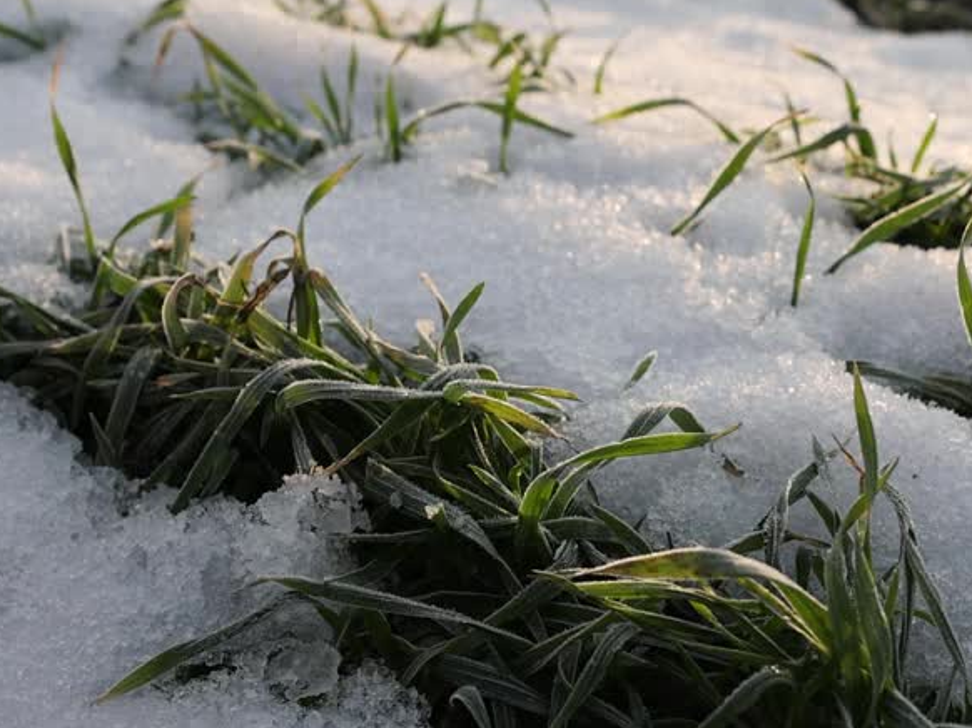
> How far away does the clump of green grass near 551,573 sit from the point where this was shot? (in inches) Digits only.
16.0
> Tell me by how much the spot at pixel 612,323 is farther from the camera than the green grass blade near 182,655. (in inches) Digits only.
4.0
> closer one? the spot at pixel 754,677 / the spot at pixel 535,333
spot at pixel 754,677
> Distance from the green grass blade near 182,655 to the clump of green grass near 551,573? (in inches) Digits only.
3.8
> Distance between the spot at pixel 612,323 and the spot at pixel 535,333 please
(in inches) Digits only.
1.0
